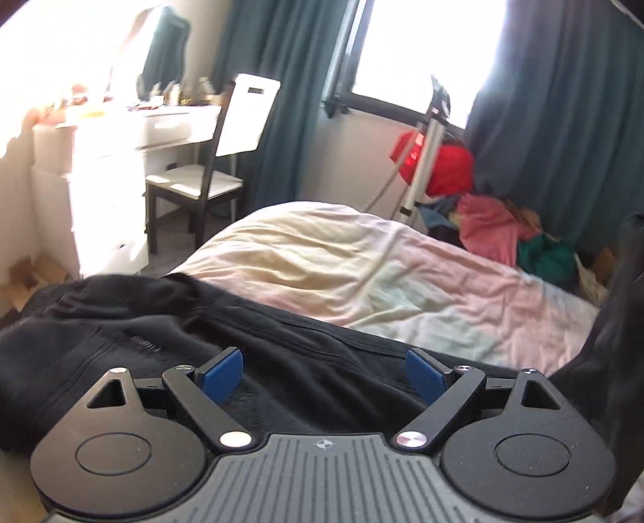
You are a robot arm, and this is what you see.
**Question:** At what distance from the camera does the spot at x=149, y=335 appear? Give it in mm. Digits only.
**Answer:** 211

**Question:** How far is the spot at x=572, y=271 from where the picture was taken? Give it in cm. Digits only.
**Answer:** 103.3

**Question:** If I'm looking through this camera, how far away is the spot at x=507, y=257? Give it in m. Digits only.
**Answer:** 1.146

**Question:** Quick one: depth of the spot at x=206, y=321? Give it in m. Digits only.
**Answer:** 0.253

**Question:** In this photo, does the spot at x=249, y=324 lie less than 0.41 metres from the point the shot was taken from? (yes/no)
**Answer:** Yes.

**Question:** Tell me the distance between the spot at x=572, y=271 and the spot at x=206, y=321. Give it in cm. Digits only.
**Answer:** 146.9

